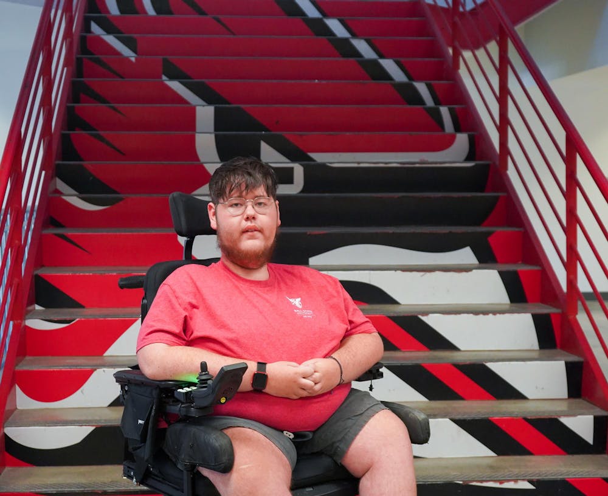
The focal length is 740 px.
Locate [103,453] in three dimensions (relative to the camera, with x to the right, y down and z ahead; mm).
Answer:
(-683, 697, 2508)

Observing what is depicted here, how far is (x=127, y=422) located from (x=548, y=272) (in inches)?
77.8

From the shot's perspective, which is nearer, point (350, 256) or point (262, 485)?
point (262, 485)

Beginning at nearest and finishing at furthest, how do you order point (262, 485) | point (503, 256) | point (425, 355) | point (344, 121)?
point (262, 485) < point (425, 355) < point (503, 256) < point (344, 121)

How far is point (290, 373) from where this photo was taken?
177 centimetres

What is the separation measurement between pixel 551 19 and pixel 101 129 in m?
3.10

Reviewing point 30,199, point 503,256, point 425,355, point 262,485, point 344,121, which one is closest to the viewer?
point 262,485

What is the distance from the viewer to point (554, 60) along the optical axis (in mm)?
4977

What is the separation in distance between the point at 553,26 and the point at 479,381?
315 cm

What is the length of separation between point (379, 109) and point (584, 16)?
4.95ft

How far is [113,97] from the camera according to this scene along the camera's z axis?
162 inches

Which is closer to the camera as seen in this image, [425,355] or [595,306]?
[425,355]

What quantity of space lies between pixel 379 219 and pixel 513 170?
3558 millimetres

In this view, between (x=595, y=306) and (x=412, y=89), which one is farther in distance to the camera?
(x=595, y=306)

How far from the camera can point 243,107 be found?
3.98 m

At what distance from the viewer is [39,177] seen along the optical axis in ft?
10.7

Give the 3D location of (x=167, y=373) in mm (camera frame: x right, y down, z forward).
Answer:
(-323, 297, 1744)

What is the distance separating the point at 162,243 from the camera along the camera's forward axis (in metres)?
3.24

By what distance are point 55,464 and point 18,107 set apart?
4.42ft

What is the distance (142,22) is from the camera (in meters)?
4.63

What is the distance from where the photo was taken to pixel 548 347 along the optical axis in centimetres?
296

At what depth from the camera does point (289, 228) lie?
10.9 ft

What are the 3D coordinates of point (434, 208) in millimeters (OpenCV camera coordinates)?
(624, -188, 3531)
